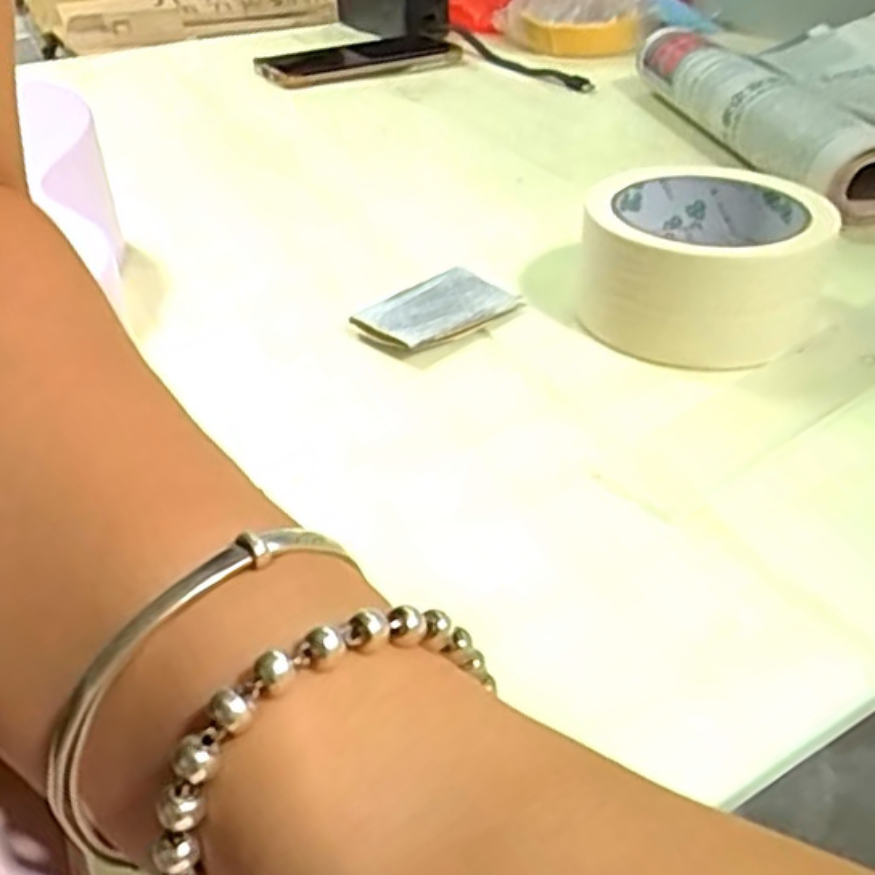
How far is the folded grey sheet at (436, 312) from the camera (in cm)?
40.3
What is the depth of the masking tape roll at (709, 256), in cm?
39.3
